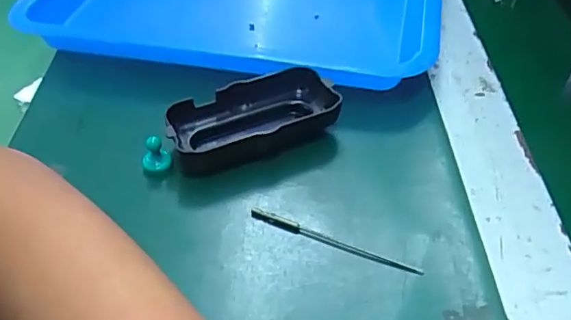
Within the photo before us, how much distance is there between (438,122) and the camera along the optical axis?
0.362 metres

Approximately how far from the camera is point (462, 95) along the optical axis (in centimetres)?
39.1

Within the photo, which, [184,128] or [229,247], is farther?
[184,128]

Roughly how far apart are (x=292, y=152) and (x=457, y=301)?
0.449 feet

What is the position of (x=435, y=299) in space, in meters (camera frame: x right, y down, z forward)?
(0.074, 0.069, 0.262)

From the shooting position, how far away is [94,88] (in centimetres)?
40.5

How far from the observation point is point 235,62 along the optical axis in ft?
1.272

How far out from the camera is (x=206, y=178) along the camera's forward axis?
1.071 feet

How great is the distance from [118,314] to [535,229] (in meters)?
0.230

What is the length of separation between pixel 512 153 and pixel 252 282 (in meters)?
0.187

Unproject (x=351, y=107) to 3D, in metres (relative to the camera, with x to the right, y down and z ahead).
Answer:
(0.046, -0.038, 0.381)

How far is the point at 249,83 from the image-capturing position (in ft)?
1.202

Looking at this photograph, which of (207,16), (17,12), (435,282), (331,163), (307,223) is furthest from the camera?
(207,16)

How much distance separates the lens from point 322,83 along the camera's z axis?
0.364 meters

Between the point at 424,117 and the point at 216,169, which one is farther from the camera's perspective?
the point at 424,117

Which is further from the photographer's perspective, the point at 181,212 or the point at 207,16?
the point at 207,16

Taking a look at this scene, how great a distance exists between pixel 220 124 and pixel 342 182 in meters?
0.093

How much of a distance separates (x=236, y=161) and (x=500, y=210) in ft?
0.514

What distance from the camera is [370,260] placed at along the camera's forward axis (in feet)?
0.929

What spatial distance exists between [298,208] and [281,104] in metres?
0.091

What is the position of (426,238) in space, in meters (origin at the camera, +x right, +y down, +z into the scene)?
(0.077, 0.043, 0.293)

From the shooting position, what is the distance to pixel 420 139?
13.74 inches

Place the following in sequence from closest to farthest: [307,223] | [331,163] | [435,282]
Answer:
[435,282], [307,223], [331,163]
